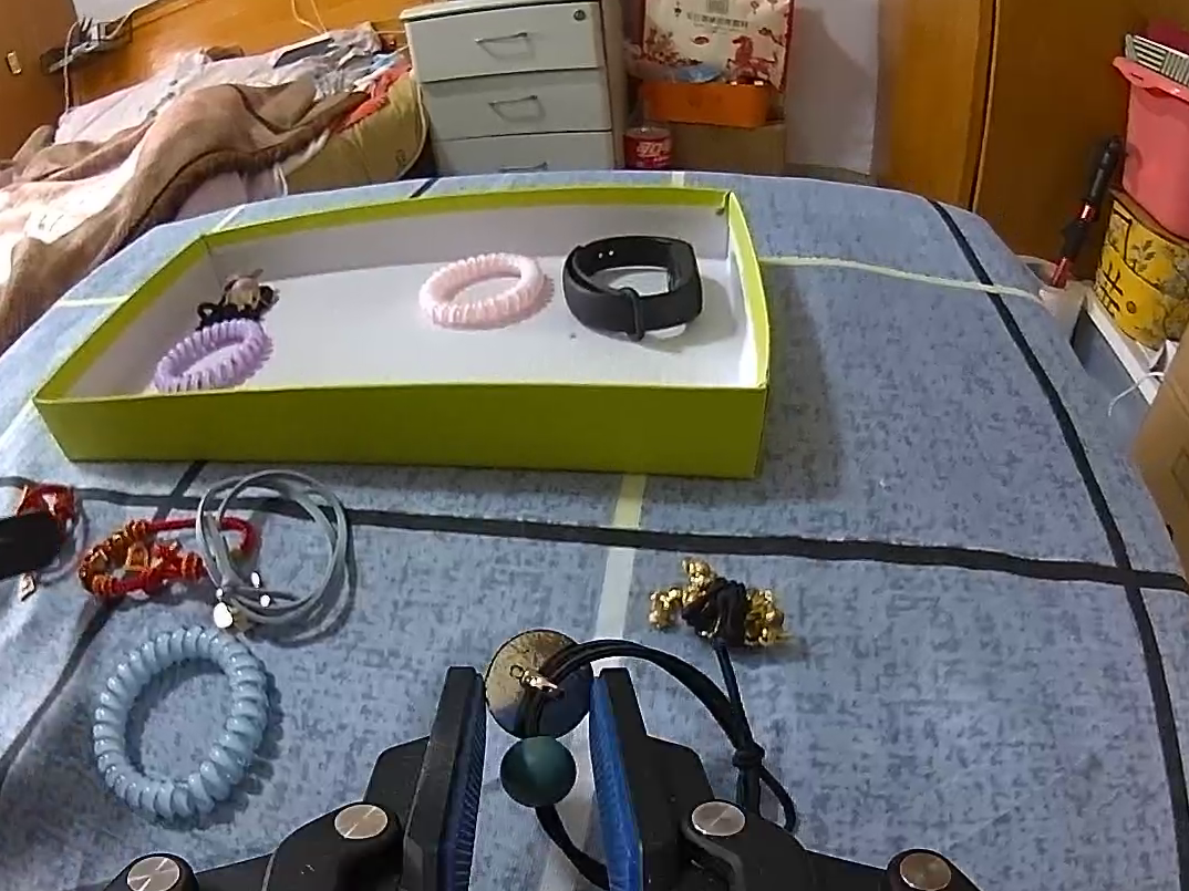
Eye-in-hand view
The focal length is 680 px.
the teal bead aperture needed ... 1.3 centimeters
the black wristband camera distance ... 23.4 centimeters
